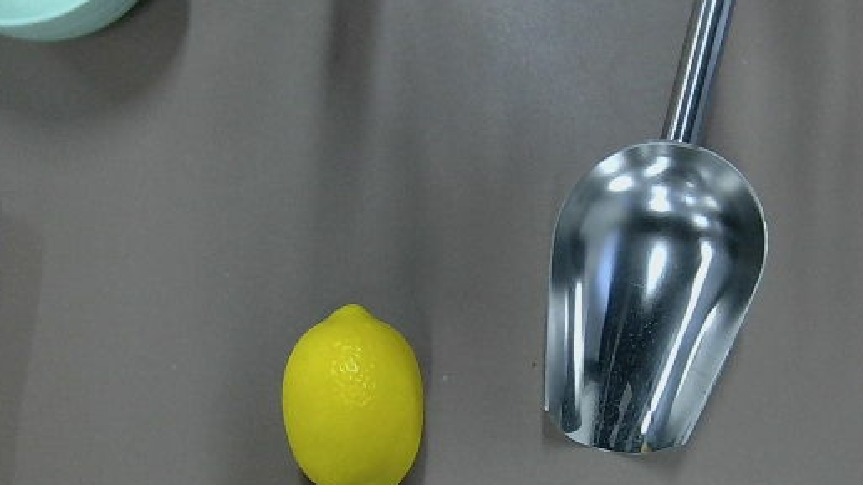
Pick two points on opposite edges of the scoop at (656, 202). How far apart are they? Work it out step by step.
Actual size ≈ 8.7 cm
Edge pixels: (568, 197), (762, 209)
Apparent size = √((762 − 568)² + (209 − 197)²) = 194 px
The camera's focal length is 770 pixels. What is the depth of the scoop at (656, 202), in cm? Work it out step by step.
Depth = focal length × actual size ÷ apparent size = 770 × 8.7 ÷ 194 = 34.5 cm
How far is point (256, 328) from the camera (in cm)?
40.0
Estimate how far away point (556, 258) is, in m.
0.367
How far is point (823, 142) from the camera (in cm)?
39.6
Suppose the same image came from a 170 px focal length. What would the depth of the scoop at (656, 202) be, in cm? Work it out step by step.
Depth = focal length × actual size ÷ apparent size = 170 × 8.7 ÷ 194 = 7.6 cm
